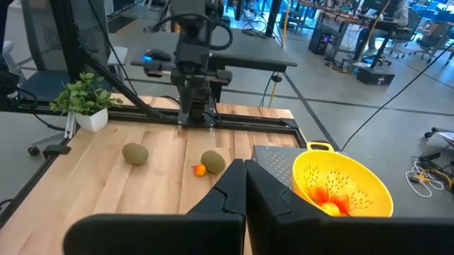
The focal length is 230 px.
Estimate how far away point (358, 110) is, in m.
3.16
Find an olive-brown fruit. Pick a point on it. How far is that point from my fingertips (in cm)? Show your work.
Where the fingertips would meet: pixel (247, 167), depth ≈ 10.9 cm
Olive-brown fruit: pixel (135, 152), depth ≈ 60.8 cm
Ahead = object depth − fingertip depth = 60.8 − 10.9 = 49.9 cm
Right of the fingertips ≈ -24.8 cm
Down from the fingertips ≈ 4.6 cm
Distance = √(ahead² + right² + down²) = √(49.9² + (-24.8)² + 4.6²) = 55.9 cm
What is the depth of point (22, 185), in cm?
52.6
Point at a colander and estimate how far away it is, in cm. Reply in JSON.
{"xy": [325, 167], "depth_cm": 43.1}
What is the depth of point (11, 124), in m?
1.88
